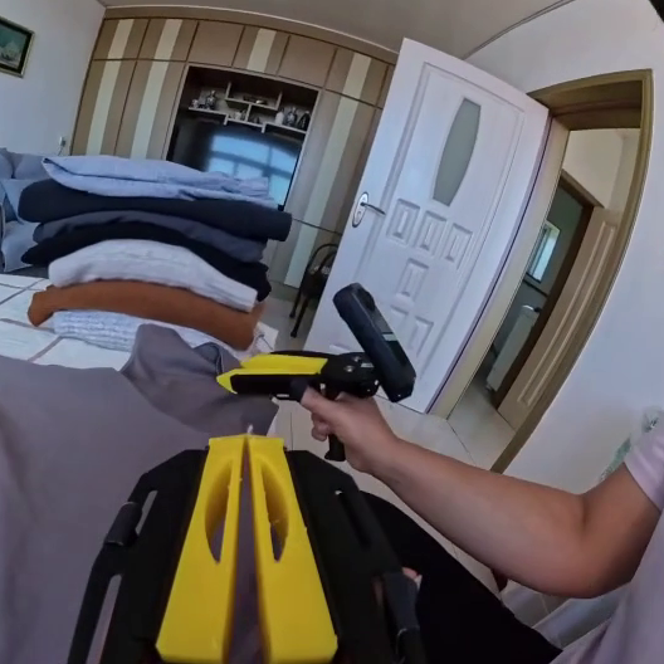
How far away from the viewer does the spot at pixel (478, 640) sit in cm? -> Maybe 28.9 cm.
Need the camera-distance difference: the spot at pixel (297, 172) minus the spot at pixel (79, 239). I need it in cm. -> Roughly 326.9 cm farther from the camera.
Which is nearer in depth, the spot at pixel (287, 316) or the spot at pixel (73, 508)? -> I'd say the spot at pixel (73, 508).
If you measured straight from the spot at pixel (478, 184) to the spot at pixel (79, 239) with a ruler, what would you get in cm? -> Best guess: 223.9 cm.
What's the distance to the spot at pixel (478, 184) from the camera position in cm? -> Looks like 211.9 cm.
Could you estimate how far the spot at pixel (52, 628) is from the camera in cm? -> The spot at pixel (52, 628) sits about 11.8 cm away.
